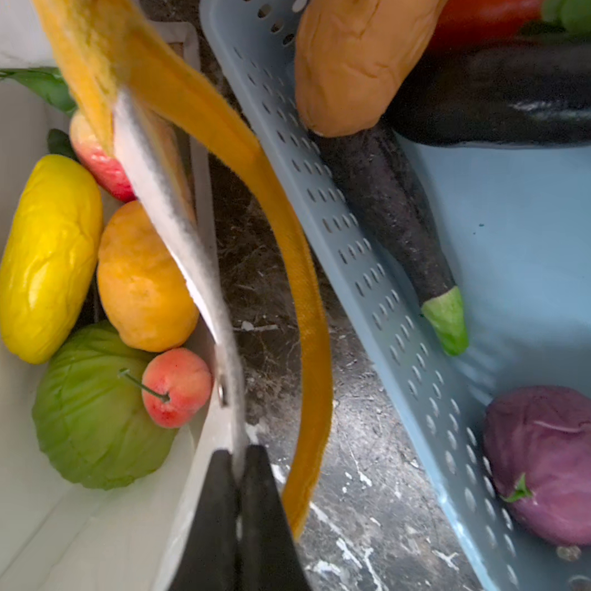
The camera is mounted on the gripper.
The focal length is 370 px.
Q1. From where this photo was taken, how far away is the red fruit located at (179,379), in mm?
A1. 218 millimetres

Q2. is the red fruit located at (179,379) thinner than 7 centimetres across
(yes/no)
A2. Yes

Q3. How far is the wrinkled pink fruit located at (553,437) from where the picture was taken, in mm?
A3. 151 millimetres

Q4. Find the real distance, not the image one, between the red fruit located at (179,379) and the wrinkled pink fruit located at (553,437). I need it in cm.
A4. 17.6 centimetres

